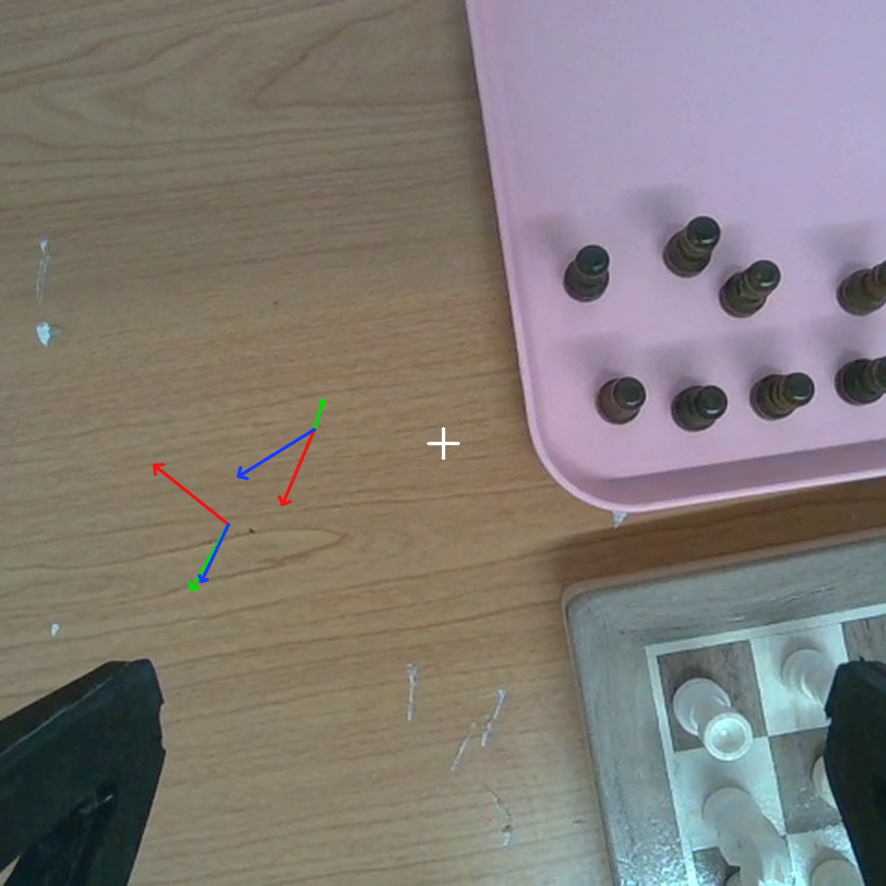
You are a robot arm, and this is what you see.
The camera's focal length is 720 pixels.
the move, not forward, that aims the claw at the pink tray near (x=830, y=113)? 4.8 inches to the right, 2.8 inches up
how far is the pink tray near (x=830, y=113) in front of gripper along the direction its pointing 8.5 inches
